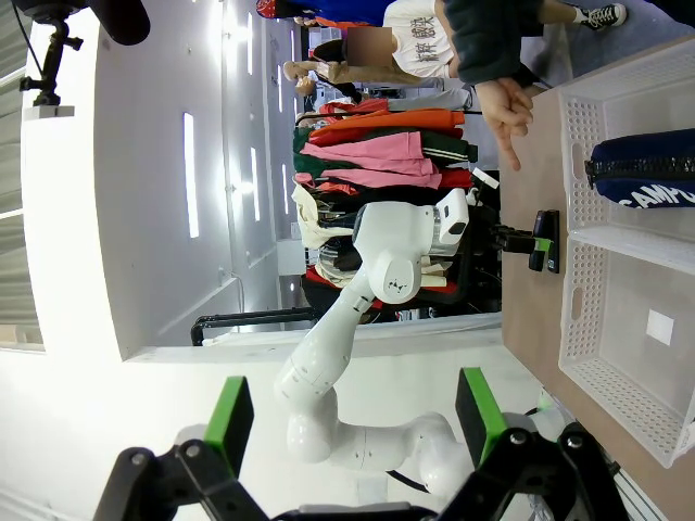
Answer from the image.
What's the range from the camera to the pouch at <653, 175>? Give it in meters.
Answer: 0.298 m
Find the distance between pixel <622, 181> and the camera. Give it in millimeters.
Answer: 356 mm
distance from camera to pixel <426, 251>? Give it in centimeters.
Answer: 65.2 cm
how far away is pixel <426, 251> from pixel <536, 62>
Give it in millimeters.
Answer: 1914 mm
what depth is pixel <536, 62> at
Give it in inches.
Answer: 73.4 in
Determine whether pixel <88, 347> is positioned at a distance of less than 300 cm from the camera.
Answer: Yep
